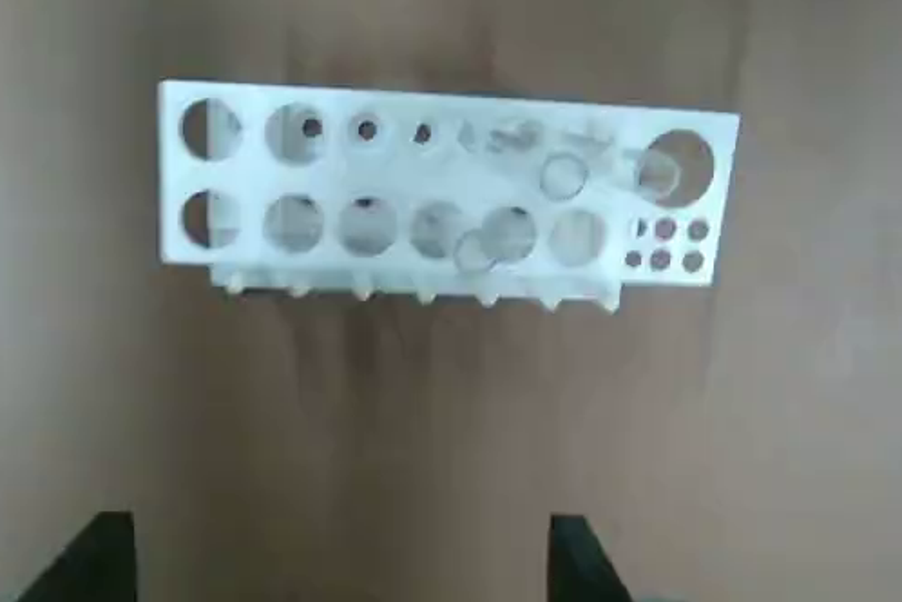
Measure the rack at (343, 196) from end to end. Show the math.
Actual span ~ 22.3 cm
Edges: (158, 183), (724, 215)
Span in the image = sqrt((724 - 158)**2 + (215 - 183)**2) = 567 px
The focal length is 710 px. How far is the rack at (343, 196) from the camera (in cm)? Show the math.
Depth = focal length * actual span / span in the image = 710 * 22.3 / 567 = 27.9 cm
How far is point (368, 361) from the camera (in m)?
0.392
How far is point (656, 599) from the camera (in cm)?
44.0
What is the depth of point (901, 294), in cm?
39.5
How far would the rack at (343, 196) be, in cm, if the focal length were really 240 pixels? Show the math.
Depth = focal length * actual span / span in the image = 240 * 22.3 / 567 = 9.4 cm
